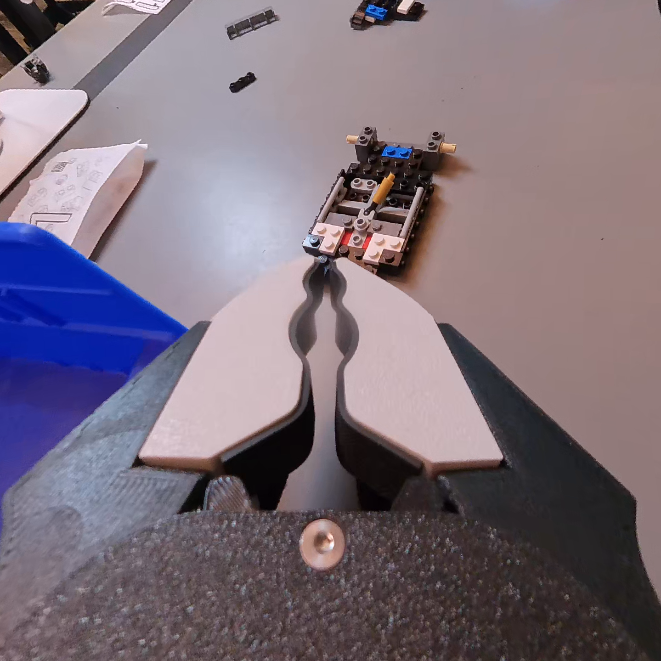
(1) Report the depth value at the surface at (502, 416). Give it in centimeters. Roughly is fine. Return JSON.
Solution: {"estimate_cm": 7}
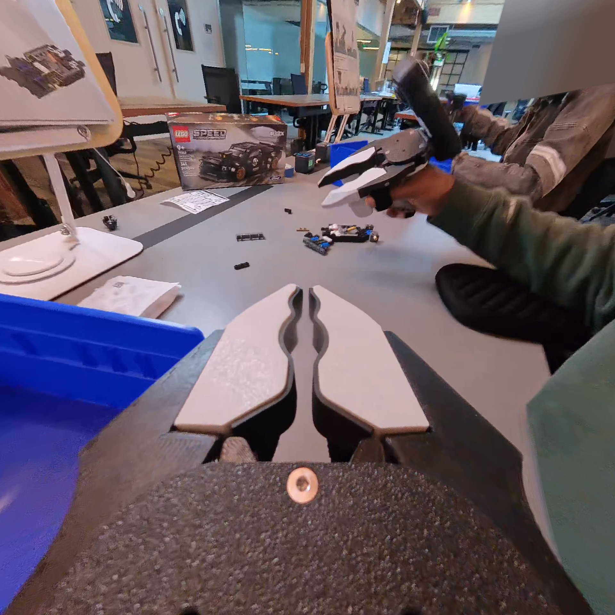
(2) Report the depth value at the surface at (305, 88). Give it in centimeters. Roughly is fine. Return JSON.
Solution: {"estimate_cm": 410}
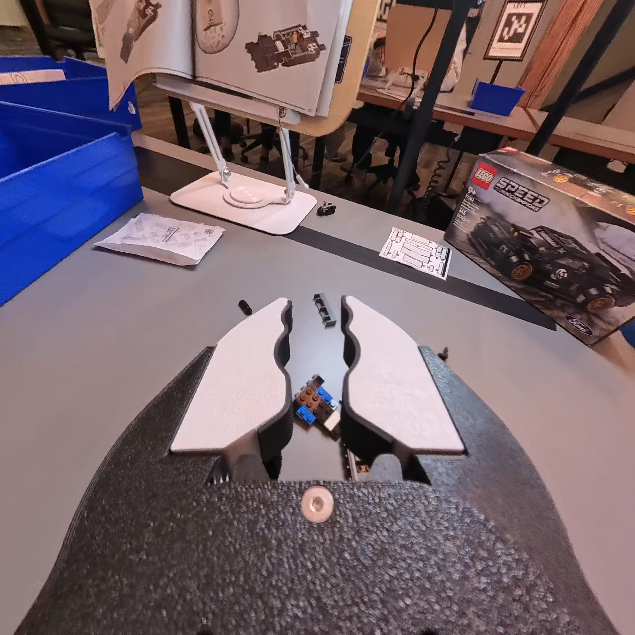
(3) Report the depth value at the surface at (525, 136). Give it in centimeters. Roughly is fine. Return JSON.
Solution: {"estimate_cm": 115}
